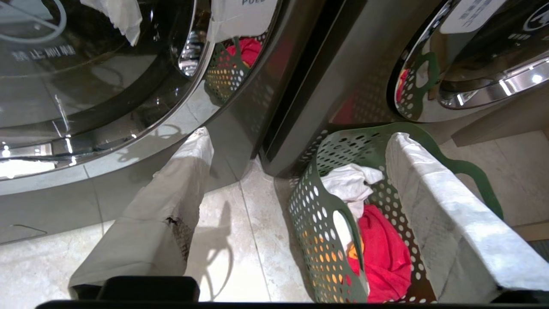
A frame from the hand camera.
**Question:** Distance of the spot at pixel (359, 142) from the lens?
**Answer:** around 22.8 inches

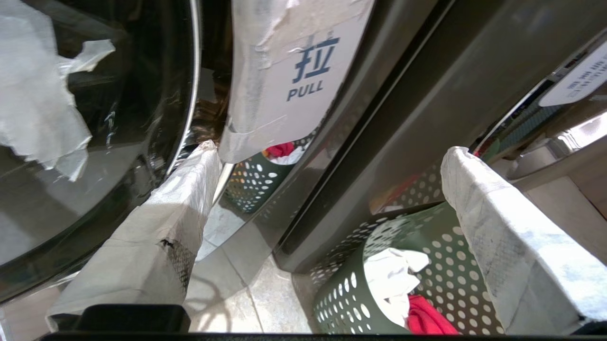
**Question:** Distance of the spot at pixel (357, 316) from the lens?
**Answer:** around 15.5 inches

